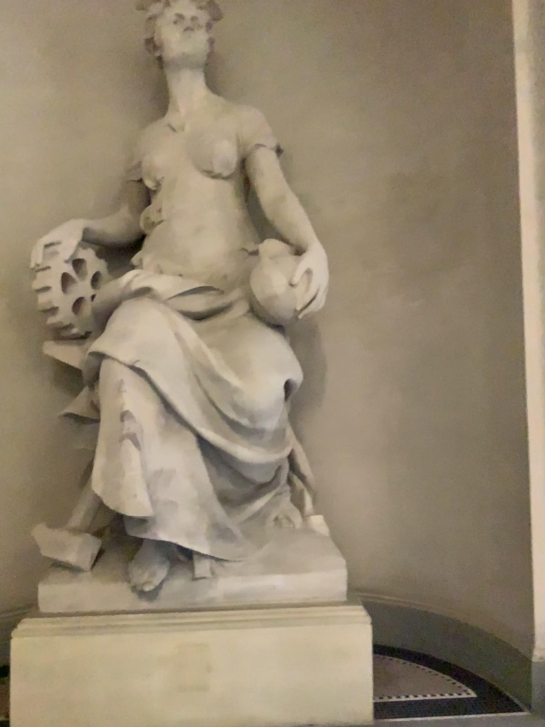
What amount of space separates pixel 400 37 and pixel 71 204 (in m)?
2.21

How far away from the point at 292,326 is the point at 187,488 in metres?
1.41

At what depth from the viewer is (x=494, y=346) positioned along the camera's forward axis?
3.08m

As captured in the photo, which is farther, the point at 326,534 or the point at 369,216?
the point at 369,216

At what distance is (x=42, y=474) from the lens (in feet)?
11.4

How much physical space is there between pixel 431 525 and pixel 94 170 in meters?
2.92

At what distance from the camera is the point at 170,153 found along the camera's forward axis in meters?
3.23

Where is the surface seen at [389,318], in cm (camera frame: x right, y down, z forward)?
(69, -26, 360)

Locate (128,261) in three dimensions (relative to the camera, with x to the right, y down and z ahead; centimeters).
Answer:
(-87, -60, 362)

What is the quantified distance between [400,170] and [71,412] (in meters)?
2.31

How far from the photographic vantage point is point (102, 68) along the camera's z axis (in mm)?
3762

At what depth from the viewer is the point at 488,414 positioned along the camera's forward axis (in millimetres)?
3123

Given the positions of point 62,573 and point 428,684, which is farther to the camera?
point 428,684

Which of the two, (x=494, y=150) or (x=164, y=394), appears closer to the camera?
(x=164, y=394)

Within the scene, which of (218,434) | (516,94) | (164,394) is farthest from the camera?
(516,94)

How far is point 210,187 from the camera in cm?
316

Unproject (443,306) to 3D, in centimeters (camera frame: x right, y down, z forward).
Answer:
(94, -31, 337)

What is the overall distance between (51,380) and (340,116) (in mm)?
2395

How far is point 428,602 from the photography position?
3.40 metres

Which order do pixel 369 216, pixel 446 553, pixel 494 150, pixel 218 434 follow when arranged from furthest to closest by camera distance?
pixel 369 216
pixel 446 553
pixel 494 150
pixel 218 434

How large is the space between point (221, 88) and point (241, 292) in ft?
5.86

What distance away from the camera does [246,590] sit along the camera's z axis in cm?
276

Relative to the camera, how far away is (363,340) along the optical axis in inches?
145
